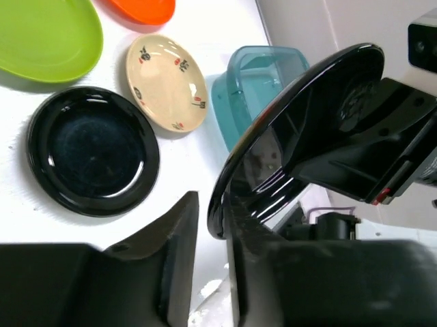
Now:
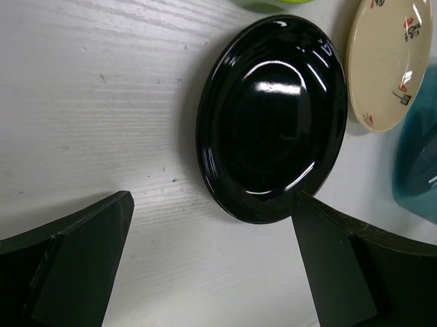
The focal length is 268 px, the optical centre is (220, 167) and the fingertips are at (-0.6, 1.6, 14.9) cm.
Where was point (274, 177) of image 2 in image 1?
[117, 183]
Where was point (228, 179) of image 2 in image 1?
[78, 197]
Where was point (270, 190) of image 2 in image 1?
[117, 192]
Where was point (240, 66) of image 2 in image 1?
[48, 126]
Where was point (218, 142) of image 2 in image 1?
[58, 176]
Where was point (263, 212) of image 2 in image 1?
[119, 207]
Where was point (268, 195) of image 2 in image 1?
[117, 195]
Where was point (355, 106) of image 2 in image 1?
[159, 122]
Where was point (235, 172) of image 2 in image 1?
[83, 190]
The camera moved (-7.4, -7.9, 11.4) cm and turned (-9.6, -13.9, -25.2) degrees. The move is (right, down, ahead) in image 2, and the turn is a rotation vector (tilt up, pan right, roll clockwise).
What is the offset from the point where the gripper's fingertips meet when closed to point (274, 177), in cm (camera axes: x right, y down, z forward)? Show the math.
In image 1: (117, 183)
Lens distortion: small
Without the rotation = (117, 183) rotated by (9.6, 13.9, 25.2) degrees = (196, 110)
Shift in x = 196 - 274 = -78 px
Pixels from centre = 196 - 220 = -24 px
Depth = (focal length * move right - pixels from centre * move ahead) / shift = (268 * (-7.4) - (-24) * 11.4) / (-78) = (-1983.2 - (-273.6)) / (-78) = -1709.6 / (-78) = 21.9 cm
Right of the camera = (x - centre x) * depth / focal length = (274 - 220) * 21.9 / 268 = 4.4 cm
Down from the camera = (y - centre y) * depth / focal length = (177 - 167) * 21.9 / 268 = 0.8 cm
From the fingertips = (right, down, depth) - fingertips = (4.4, 0.8, 21.9) - (-0.6, 1.6, 14.9) = (5.0, -0.8, 7.0) cm
Between the fingers? no
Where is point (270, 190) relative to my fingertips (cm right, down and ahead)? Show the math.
In image 1: (117, 192)
Lens distortion: small
Without the rotation = (117, 192) rotated by (9.6, 13.9, 25.2) degrees = (193, 118)
Shift in x = 193 - 270 = -77 px
Pixels from centre = 193 - 220 = -27 px
Depth = (focal length * move right - pixels from centre * move ahead) / shift = (268 * (-7.4) - (-27) * 11.4) / (-77) = (-1983.2 - (-307.8)) / (-77) = -1675.4 / (-77) = 21.8 cm
Right of the camera = (x - centre x) * depth / focal length = (270 - 220) * 21.8 / 268 = 4.1 cm
Down from the camera = (y - centre y) * depth / focal length = (190 - 167) * 21.8 / 268 = 1.9 cm
From the fingertips = (right, down, depth) - fingertips = (4.1, 1.9, 21.8) - (-0.6, 1.6, 14.9) = (4.7, 0.3, 6.9) cm
Between the fingers? no
